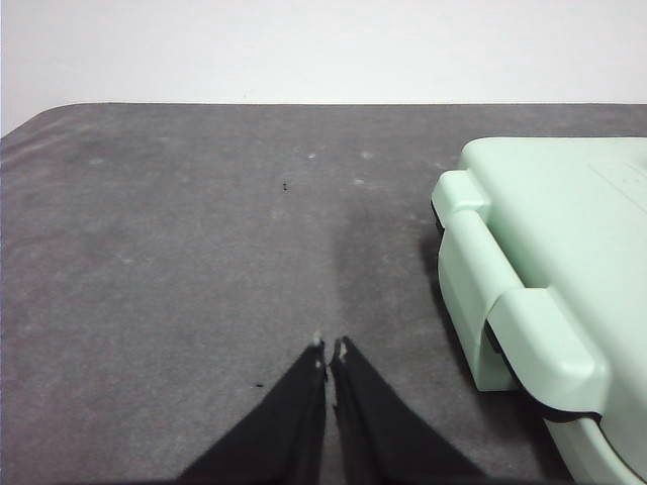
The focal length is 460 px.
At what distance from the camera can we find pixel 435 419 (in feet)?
0.78

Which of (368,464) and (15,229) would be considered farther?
(15,229)

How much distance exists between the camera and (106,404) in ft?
0.79

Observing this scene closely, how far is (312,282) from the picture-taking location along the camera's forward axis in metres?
0.33

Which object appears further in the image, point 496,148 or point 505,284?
point 496,148

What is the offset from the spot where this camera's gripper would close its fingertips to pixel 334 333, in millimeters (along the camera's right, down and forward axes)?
(1, 27, 164)

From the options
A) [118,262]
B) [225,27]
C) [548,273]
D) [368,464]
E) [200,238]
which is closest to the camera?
[368,464]

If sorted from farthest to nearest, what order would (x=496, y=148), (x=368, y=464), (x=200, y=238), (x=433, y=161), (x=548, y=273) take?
(x=433, y=161) > (x=200, y=238) > (x=496, y=148) > (x=548, y=273) > (x=368, y=464)

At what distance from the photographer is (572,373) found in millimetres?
168

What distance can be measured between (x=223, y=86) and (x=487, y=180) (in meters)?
0.50

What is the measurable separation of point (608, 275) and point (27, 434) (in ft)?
0.92

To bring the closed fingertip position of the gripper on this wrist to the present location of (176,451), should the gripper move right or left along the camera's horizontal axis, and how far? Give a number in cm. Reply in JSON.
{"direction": "left", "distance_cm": 7.5}

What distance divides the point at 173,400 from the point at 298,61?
0.54m

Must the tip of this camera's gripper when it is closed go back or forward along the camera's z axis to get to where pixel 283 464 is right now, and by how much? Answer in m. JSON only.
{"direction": "back", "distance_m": 0.053}

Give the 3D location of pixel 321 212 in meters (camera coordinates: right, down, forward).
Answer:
(-0.008, -0.027, 0.414)

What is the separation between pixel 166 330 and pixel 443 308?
0.18 m

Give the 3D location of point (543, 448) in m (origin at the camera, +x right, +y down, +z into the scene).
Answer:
(0.103, 0.099, 0.223)

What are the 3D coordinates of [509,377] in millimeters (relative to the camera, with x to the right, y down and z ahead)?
(90, 68, 233)

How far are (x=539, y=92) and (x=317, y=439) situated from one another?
0.73m

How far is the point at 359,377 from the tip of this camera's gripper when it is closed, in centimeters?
2.8

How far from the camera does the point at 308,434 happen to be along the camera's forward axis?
91 mm

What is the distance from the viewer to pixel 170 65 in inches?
25.60

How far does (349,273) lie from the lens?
34.0cm

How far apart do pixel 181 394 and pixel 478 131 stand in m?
0.50

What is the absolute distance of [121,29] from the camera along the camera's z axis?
622mm

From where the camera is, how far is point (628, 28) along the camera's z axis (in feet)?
2.15

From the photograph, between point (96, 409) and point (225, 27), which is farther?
point (225, 27)
